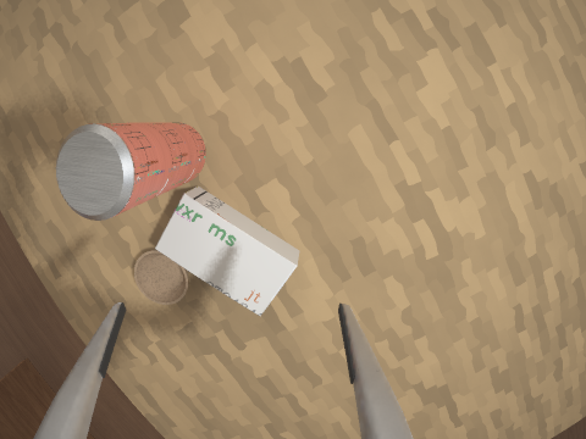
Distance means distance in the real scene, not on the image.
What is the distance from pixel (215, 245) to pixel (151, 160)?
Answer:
103mm
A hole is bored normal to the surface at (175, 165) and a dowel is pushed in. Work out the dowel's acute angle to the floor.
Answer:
0°
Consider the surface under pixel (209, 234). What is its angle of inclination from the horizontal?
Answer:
0°
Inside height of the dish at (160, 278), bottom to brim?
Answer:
13mm
